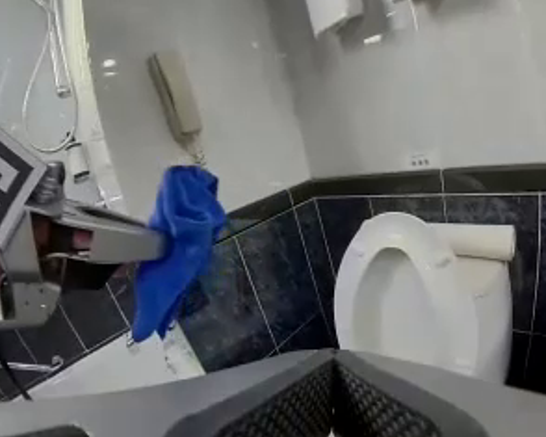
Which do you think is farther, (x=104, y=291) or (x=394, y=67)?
(x=104, y=291)

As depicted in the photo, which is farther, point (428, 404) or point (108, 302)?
point (108, 302)

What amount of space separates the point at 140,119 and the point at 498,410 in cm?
73.1

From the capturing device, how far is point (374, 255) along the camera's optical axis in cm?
56.5

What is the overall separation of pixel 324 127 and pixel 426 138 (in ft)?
1.081

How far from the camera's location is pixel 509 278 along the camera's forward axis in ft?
1.733

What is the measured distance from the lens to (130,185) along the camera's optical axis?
619mm

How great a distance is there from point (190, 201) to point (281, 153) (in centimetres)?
64.9

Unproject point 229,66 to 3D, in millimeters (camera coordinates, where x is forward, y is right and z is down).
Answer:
(745, -137, -427)

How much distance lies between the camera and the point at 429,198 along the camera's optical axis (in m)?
0.639

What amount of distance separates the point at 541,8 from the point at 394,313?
71.8 centimetres

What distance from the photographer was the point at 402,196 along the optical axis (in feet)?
2.309

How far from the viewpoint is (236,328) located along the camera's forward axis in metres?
0.795

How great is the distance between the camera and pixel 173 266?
263 millimetres

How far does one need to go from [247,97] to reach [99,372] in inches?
49.95

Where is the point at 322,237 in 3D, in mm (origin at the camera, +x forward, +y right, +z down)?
(1000, 176, 69)

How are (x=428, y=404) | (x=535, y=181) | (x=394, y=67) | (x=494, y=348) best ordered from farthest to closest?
(x=394, y=67) → (x=494, y=348) → (x=535, y=181) → (x=428, y=404)

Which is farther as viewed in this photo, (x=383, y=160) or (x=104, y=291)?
(x=104, y=291)

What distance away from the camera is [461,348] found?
1.431ft

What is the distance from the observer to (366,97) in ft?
2.214

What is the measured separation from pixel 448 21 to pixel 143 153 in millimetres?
742

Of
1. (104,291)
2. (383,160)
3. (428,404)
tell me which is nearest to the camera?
(428,404)

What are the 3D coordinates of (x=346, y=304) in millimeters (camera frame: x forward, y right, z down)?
(634, 169, 205)
